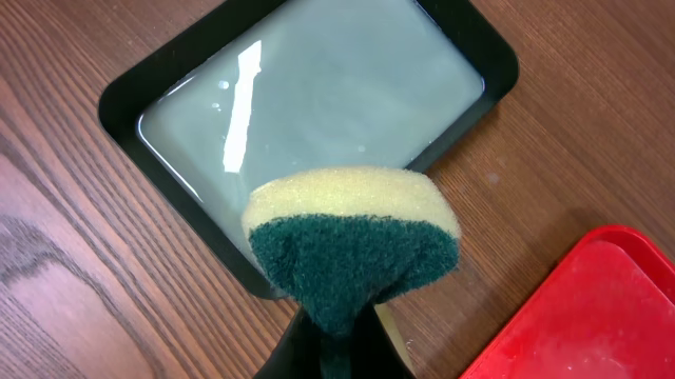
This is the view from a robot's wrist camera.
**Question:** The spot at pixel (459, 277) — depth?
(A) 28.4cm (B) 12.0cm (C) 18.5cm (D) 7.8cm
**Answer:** (A) 28.4cm

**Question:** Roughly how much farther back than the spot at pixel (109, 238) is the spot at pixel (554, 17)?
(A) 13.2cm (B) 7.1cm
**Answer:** (B) 7.1cm

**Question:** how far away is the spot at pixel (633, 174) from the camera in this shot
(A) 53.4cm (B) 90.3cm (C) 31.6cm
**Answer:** (C) 31.6cm

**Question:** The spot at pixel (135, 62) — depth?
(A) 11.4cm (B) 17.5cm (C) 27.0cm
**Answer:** (C) 27.0cm

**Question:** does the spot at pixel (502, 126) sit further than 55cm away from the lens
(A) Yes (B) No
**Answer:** (B) No

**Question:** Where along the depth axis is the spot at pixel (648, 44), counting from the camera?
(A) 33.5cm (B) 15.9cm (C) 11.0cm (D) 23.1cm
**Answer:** (A) 33.5cm

